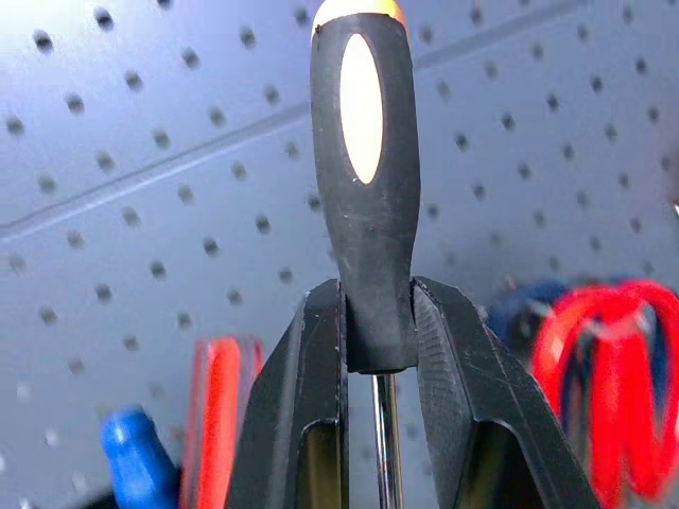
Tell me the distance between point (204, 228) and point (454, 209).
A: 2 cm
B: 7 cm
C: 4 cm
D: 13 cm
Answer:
D: 13 cm
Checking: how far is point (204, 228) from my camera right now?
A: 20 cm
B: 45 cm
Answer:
A: 20 cm
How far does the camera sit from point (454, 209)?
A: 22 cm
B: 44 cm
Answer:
A: 22 cm
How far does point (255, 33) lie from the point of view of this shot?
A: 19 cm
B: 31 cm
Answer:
A: 19 cm
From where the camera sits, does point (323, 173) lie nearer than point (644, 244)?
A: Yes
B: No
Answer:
A: Yes
